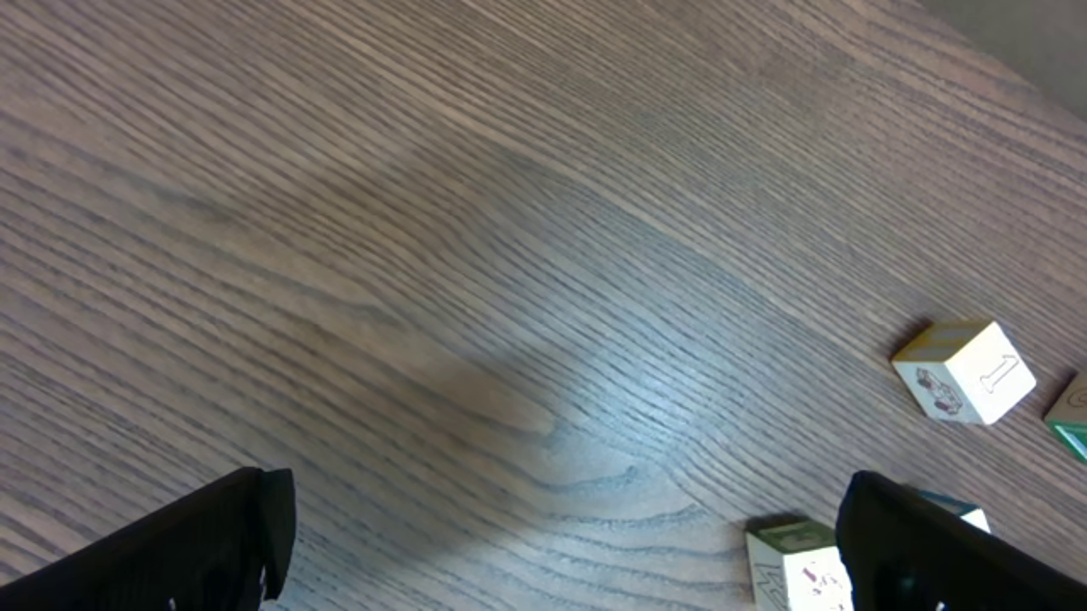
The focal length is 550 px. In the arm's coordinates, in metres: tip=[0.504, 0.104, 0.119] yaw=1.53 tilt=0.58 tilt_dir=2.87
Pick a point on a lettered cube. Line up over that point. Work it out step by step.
Lettered cube: pixel (960, 365)
Spot straight below the gripper: (494, 425)
Error right in the picture ~ 0.179 m
Error up in the picture ~ 0.025 m
Picture right, in the arm's axes = (cos(yaw), sin(yaw)) = (cos(1.53), sin(1.53)) = (0.041, 0.999)
Picture up, in the arm's axes = (-sin(yaw), cos(yaw)) = (-0.999, 0.041)
Move = error right * picture right + error up * picture up = 0.179 * (0.041, 0.999) + 0.025 * (-0.999, 0.041) = (-0.018, 0.180) m
Goal = tip + move = (0.504, 0.104) + (-0.018, 0.180) = (0.486, 0.284) m
Distance to move = sqrt((-0.018)**2 + 0.180**2) = 0.181 m
Already lined up (within 0.02 m)? 0.181 >= 0.02, so no
